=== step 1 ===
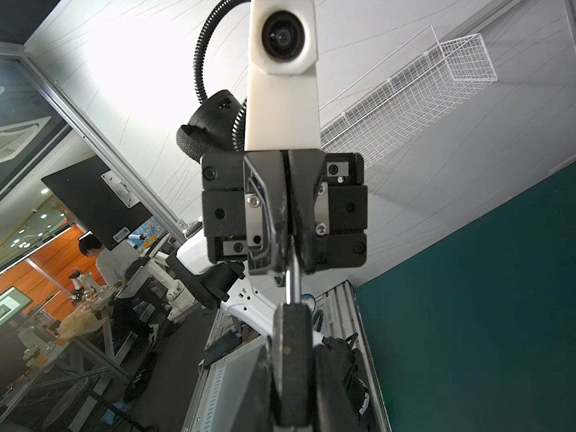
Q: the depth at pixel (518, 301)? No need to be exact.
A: 50 cm
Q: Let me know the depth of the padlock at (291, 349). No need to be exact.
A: 8 cm
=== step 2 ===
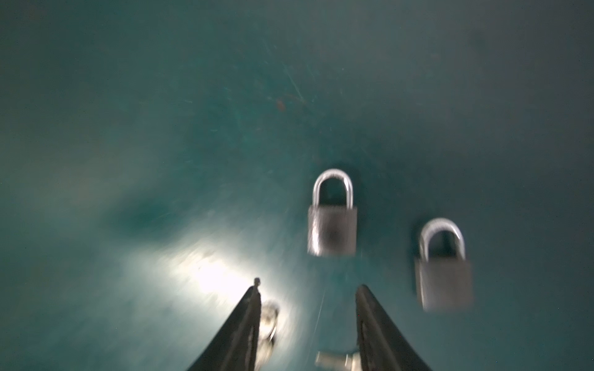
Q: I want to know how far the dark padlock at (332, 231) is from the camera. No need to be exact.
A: 14 cm
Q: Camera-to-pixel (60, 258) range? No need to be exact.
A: 16 cm
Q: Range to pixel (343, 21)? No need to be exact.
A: 14 cm
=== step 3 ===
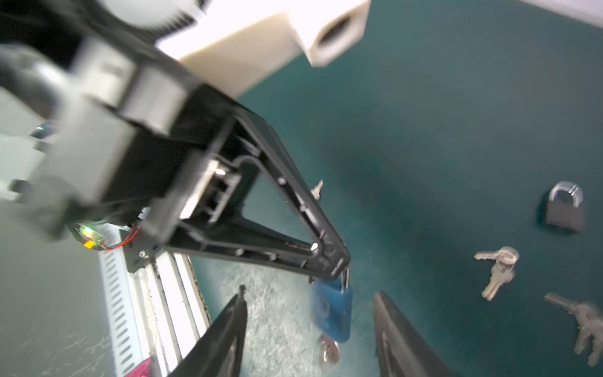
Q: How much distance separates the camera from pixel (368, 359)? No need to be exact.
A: 24 cm
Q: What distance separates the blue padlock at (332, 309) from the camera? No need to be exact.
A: 11 cm
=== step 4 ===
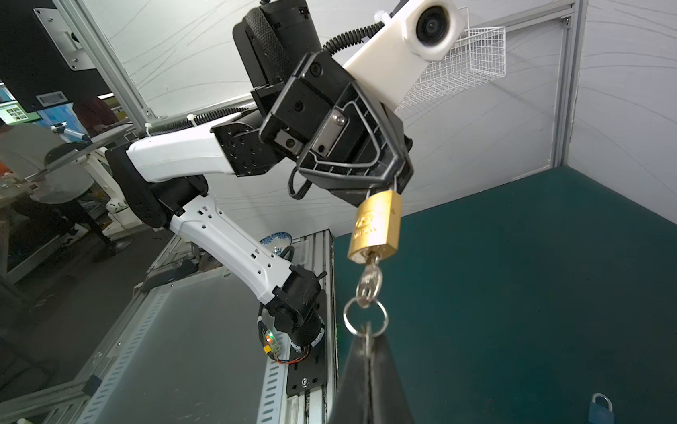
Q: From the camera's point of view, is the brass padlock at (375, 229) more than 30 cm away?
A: no
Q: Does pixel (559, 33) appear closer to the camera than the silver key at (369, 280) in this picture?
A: no
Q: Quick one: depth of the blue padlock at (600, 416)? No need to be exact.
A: 32 cm
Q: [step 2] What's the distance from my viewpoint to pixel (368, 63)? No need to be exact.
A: 14 cm
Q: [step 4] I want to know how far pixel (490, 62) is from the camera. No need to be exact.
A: 53 cm
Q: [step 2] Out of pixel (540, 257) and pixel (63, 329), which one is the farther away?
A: pixel (63, 329)
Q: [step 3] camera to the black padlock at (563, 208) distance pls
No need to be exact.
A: 24 cm
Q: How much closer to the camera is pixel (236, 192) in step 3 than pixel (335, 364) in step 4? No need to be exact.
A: 41 cm
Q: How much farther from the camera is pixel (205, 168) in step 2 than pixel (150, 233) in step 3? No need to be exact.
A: 6 cm
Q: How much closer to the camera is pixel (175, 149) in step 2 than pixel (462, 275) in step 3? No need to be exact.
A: 9 cm
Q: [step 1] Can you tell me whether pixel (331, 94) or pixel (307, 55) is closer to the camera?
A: pixel (307, 55)
